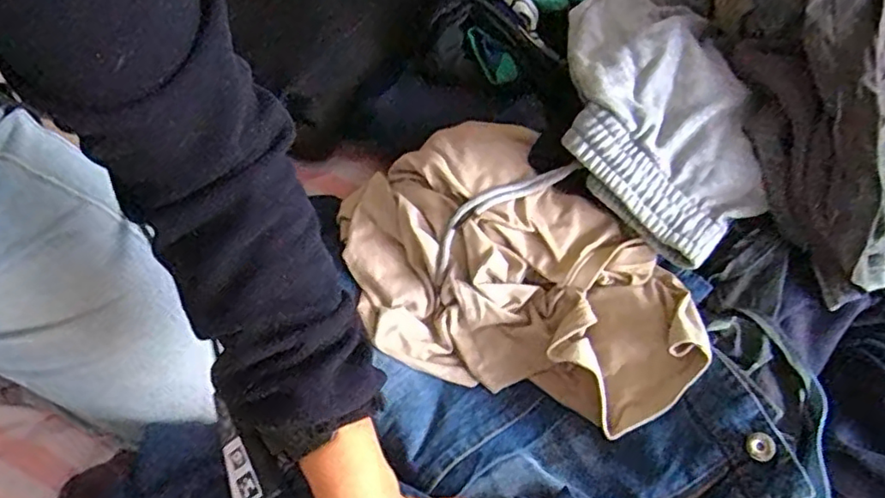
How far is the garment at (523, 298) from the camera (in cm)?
51.6
